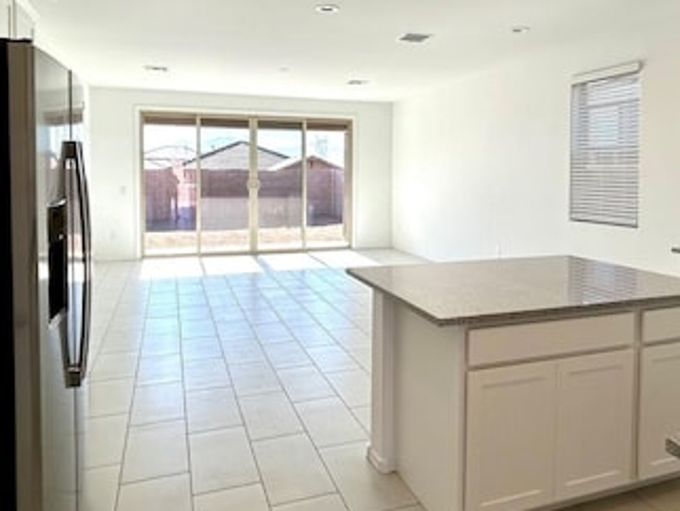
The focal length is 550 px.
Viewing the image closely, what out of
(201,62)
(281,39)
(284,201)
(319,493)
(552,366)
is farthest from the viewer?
(284,201)

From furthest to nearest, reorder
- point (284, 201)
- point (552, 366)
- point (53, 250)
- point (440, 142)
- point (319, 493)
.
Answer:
point (284, 201), point (440, 142), point (319, 493), point (552, 366), point (53, 250)

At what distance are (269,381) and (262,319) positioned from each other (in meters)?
1.51

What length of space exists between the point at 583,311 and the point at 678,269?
2.71 metres

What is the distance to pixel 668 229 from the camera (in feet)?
13.7

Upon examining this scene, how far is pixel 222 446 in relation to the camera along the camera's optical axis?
306 cm

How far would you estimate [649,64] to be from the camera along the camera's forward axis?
4168mm

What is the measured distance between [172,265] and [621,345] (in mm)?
6987

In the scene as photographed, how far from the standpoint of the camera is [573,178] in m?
5.23

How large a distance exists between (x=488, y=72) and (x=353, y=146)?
3409mm

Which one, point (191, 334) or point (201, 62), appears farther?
point (201, 62)

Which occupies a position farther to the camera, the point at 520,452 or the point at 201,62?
the point at 201,62

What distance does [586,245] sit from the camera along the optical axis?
5151mm

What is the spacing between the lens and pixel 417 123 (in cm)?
847

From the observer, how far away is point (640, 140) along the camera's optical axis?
14.3ft

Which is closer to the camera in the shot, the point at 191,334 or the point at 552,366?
the point at 552,366

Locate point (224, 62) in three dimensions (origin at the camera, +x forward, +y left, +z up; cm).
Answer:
(609, 128, 222)

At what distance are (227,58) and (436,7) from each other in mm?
2789

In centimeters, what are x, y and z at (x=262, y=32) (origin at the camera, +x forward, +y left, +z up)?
(475, 68, 201)

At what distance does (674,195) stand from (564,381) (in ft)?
8.99

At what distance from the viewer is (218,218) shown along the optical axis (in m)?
8.95

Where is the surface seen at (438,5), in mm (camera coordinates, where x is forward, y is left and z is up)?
(3824, -739, 1871)

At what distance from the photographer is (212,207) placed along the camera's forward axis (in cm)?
888
